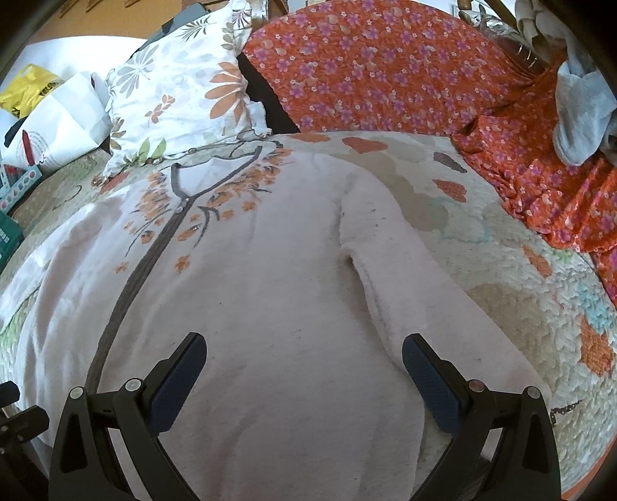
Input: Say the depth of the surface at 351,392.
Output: Roughly 0.119 meters from the viewpoint.
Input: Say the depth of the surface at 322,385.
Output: Roughly 0.123 meters from the viewpoint.
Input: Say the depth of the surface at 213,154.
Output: Roughly 0.402 meters from the viewpoint.
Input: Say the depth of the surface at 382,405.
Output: Roughly 0.112 meters from the viewpoint.
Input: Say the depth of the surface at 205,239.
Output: Roughly 0.213 meters from the viewpoint.
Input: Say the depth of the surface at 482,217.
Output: Roughly 0.252 meters from the viewpoint.
